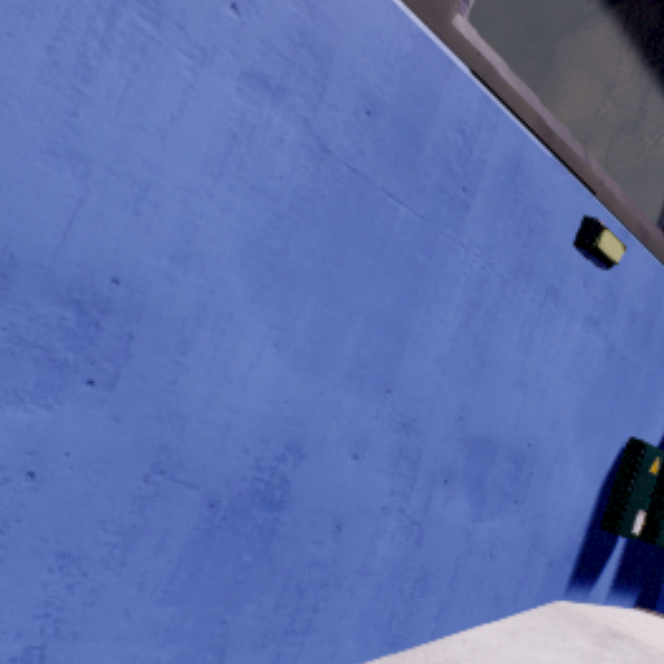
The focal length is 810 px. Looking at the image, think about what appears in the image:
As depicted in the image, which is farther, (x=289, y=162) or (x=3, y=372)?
(x=289, y=162)

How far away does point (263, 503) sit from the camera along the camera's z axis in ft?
16.5

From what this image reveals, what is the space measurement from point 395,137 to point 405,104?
22 cm

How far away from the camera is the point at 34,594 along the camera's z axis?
4213mm

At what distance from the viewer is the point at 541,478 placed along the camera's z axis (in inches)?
277

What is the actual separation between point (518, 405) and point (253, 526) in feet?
8.56

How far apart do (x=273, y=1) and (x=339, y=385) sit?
2282 millimetres

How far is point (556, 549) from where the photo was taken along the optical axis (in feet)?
24.5

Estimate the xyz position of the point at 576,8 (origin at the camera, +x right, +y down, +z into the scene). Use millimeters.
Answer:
(1999, -2629, 6263)

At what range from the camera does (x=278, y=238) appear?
4.70 metres

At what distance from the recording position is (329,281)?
4999 mm

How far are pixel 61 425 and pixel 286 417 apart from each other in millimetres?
1324

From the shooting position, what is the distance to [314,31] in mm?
4569

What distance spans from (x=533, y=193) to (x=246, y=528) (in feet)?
10.8

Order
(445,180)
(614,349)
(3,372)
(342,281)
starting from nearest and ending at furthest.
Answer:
(3,372) < (342,281) < (445,180) < (614,349)

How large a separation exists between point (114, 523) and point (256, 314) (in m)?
1.30

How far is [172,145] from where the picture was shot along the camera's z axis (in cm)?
419

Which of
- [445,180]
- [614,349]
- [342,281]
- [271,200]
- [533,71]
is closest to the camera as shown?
[271,200]

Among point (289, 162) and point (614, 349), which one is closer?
point (289, 162)

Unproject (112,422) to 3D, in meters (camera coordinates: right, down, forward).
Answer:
(-1.04, 0.45, 4.28)

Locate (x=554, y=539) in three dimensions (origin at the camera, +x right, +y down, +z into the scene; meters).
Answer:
(2.12, 1.95, 7.38)

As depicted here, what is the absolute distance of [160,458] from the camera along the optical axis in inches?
177

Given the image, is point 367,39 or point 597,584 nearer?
point 367,39
